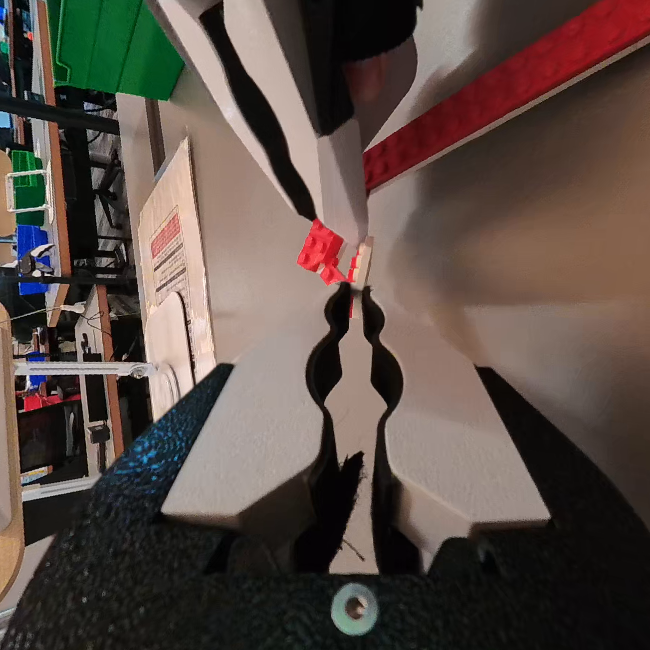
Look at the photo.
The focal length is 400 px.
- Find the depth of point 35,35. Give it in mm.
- Approx. 1837 millimeters
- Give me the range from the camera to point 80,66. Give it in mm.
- Approx. 389 millimeters
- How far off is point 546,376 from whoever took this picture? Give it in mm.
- Approx. 140 millimeters
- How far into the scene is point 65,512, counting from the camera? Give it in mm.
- Approx. 2214 millimeters
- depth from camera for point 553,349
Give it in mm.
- Approx. 138 millimeters
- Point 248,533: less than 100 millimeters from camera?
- Yes
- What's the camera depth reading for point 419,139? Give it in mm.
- Approx. 156 millimeters
